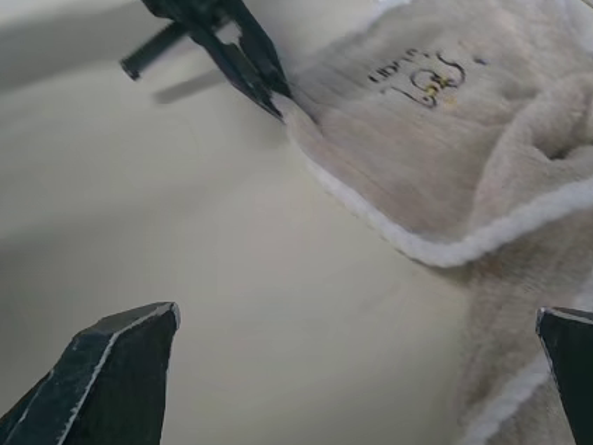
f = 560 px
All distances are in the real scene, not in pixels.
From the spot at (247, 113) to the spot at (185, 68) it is 6 cm.
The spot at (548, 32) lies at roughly 31 cm from the camera.
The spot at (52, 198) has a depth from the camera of 30 cm.
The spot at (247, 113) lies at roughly 31 cm from the camera.
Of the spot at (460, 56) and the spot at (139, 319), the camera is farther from the spot at (460, 56).
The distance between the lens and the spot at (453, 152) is 27 cm.
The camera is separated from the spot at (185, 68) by 34 cm.
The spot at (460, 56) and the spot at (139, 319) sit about 27 cm from each other.
